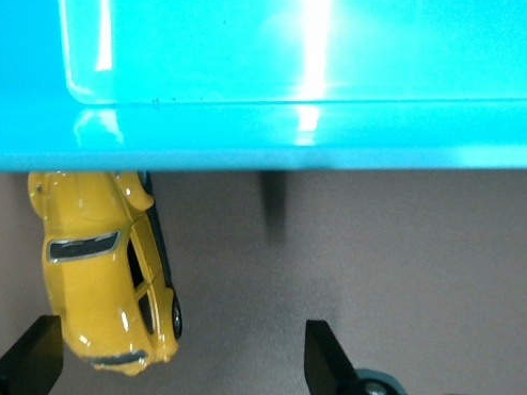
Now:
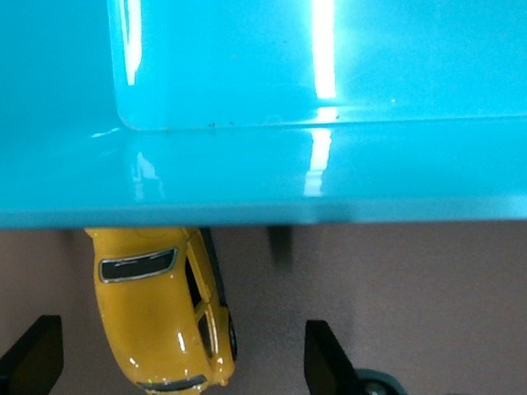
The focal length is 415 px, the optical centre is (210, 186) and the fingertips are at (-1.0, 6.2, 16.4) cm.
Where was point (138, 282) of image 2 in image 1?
[82, 262]
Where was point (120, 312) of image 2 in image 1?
[65, 290]
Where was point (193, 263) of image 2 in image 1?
[136, 245]
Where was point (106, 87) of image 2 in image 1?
[56, 65]
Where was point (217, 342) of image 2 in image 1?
[158, 320]
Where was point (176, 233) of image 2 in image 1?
[121, 217]
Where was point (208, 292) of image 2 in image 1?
[151, 273]
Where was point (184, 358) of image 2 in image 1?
[126, 334]
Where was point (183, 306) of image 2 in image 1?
[124, 286]
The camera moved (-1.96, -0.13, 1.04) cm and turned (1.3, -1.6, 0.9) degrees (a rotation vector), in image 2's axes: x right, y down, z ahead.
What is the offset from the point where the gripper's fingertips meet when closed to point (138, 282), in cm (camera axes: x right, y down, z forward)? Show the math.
Same point in image 1: (82, 262)
Lens distortion: small
Without the rotation = (82, 262) rotated by (-1.3, 1.6, -0.9) degrees = (95, 273)
Disparity in x = 95 - 138 = -43 px
Pixels from centre = 95 - 210 = -115 px
Depth = (focal length * move right - pixels from centre * move ahead) / disparity = (415 * (-1.96) - (-115) * 1.04) / (-43) = (-813.4 - (-119.6)) / (-43) = -693.8 / (-43) = 16.1 cm
Right of the camera = (x - centre x) * depth / focal length = (138 - 210) * 16.1 / 415 = -2.8 cm
Down from the camera = (y - centre y) * depth / focal length = (282 - 186) * 16.1 / 415 = 3.7 cm
From the fingertips = (right, down, depth) - fingertips = (-2.8, 3.7, 16.1) - (-1.0, 6.2, 16.4) = (-1.8, -2.5, -0.3) cm
If I closed now, would that point be between the fingertips? no
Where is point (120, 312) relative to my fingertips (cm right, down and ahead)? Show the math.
Same point in image 1: (65, 290)
Lens distortion: small
Without the rotation = (65, 290) rotated by (-1.3, 1.6, -0.9) degrees = (79, 301)
Disparity in x = 79 - 120 = -41 px
Pixels from centre = 79 - 210 = -131 px
Depth = (focal length * move right - pixels from centre * move ahead) / disparity = (415 * (-1.96) - (-131) * 1.04) / (-41) = (-813.4 - (-136.24)) / (-41) = -677.16 / (-41) = 16.5 cm
Right of the camera = (x - centre x) * depth / focal length = (120 - 210) * 16.5 / 415 = -3.6 cm
Down from the camera = (y - centre y) * depth / focal length = (312 - 186) * 16.5 / 415 = 5.0 cm
From the fingertips = (right, down, depth) - fingertips = (-3.6, 5.0, 16.5) - (-1.0, 6.2, 16.4) = (-2.6, -1.2, 0.1) cm
If I closed now, would that point be between the fingertips? maybe
